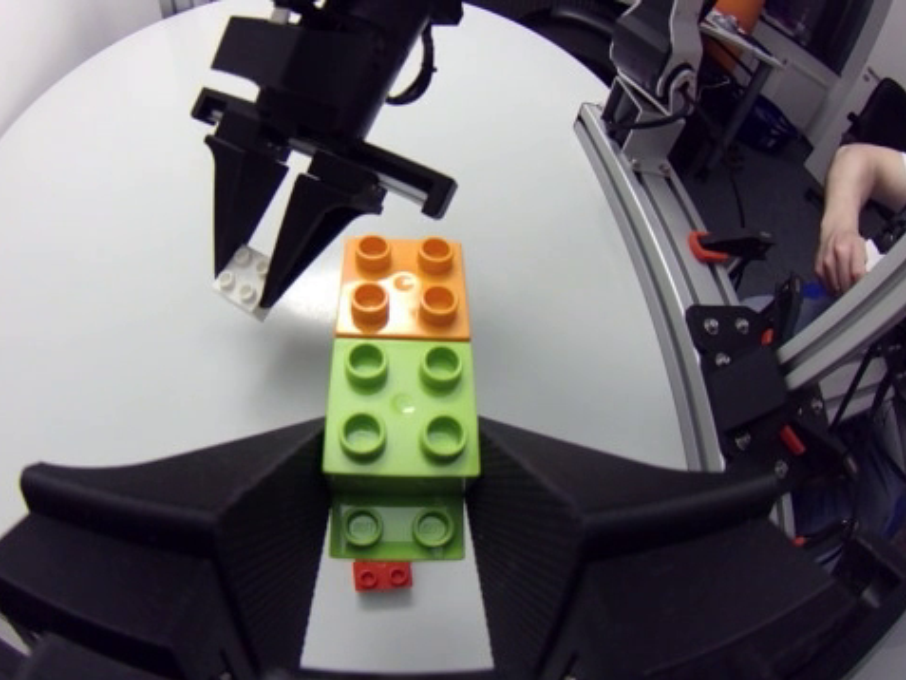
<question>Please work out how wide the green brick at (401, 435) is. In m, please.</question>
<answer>approximately 0.032 m</answer>
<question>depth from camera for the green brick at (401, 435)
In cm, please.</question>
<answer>approximately 8.7 cm</answer>
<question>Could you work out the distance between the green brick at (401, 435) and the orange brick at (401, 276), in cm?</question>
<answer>approximately 4.4 cm</answer>
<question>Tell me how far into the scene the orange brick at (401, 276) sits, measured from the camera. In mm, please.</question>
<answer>approximately 114 mm</answer>
